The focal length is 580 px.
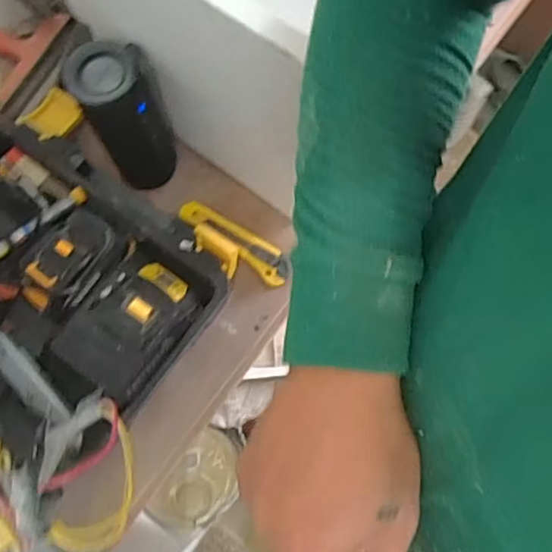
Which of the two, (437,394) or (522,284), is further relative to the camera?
(437,394)

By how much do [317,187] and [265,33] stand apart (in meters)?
0.164

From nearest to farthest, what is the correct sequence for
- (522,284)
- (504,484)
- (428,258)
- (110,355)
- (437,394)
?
(522,284), (504,484), (437,394), (428,258), (110,355)

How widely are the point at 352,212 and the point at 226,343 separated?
38.2 centimetres

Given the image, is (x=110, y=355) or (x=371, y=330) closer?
(x=371, y=330)

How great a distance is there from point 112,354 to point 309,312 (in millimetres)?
328

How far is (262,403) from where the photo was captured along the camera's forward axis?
1.168 m

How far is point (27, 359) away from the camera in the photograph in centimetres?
57.6

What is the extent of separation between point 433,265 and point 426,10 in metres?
0.121

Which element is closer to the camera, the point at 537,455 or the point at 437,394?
the point at 537,455

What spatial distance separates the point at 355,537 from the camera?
0.841 feet

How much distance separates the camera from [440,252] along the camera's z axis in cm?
28.6

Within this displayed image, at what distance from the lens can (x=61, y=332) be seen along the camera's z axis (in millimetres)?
558

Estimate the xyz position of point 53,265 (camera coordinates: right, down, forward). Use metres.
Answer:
(-0.229, -0.011, 0.594)

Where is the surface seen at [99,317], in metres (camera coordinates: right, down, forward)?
(-0.172, 0.040, 0.564)

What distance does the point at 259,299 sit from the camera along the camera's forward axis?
64.7 cm

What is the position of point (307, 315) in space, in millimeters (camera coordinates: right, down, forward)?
(16, 20, 289)

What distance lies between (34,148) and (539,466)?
60.5 centimetres

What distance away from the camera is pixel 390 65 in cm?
27.8

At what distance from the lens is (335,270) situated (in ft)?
0.912

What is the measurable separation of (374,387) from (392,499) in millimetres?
51

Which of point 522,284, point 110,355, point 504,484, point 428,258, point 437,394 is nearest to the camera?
point 522,284

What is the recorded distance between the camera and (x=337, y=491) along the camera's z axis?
10.34 inches
